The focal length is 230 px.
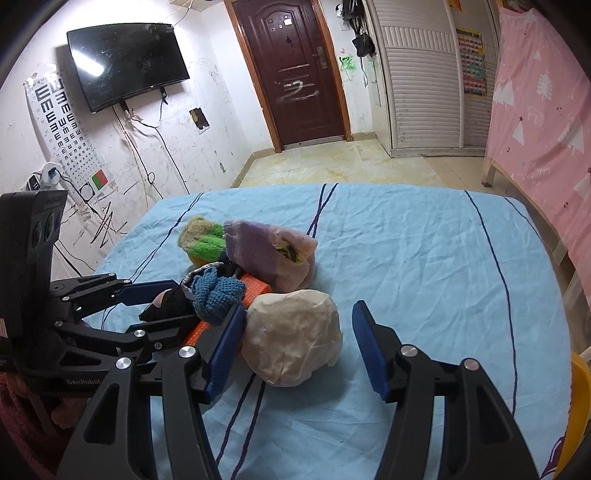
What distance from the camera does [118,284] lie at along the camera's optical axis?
0.144m

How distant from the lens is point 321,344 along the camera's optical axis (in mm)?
105

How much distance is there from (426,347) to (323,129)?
101.68 inches

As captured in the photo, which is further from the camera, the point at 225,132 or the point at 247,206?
the point at 225,132

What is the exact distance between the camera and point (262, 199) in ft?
0.867

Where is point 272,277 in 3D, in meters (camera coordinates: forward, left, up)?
(0.153, 0.017, -0.017)

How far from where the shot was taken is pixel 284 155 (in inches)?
92.97

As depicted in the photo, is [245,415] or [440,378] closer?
[440,378]

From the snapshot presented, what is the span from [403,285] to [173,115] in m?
1.631

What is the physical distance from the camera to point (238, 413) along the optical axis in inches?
4.22

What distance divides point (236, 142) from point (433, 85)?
6.509 feet

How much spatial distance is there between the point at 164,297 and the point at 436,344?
0.624ft

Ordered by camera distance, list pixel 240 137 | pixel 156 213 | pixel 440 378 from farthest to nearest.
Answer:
pixel 240 137
pixel 156 213
pixel 440 378

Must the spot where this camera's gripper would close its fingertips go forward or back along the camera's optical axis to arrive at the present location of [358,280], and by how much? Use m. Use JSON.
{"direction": "forward", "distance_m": 0.029}

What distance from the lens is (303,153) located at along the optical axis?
2276 millimetres

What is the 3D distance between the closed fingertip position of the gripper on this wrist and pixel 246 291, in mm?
39

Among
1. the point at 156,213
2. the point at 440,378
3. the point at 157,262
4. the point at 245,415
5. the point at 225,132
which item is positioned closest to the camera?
the point at 440,378

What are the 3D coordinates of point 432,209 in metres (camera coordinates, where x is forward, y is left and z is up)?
(0.187, -0.130, 0.040)

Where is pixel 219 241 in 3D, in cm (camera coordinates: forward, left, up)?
(17.8, 6.3, 0.9)

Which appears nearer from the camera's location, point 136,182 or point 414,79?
point 136,182

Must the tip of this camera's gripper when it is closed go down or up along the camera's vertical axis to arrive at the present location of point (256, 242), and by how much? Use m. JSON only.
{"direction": "up", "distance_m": 0.043}

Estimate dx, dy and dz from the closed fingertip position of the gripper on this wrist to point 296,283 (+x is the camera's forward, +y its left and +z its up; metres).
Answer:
(0.027, 0.002, 0.015)

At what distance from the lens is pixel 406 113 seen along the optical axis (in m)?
1.483

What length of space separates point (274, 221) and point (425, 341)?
6.93 inches

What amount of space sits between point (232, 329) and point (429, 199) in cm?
21.2

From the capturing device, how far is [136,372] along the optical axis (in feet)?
0.197

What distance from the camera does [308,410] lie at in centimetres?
10.3
